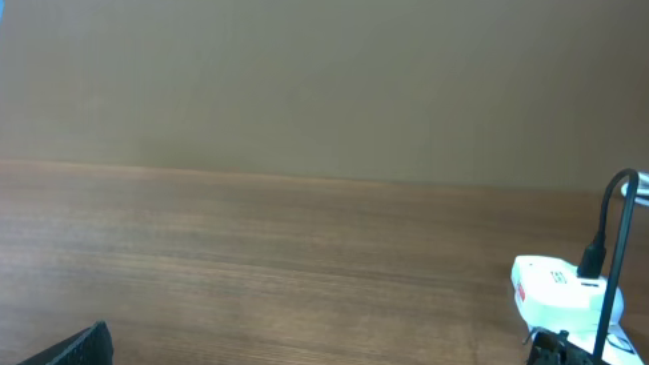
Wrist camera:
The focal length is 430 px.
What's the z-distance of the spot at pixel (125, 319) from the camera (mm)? 368 millimetres.
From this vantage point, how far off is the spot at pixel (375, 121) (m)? 0.604 metres.
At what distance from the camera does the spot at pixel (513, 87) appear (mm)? 560 millimetres.
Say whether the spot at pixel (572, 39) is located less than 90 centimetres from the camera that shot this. Yes.
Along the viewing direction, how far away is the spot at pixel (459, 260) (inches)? 17.8 inches.
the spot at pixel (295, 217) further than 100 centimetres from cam No.
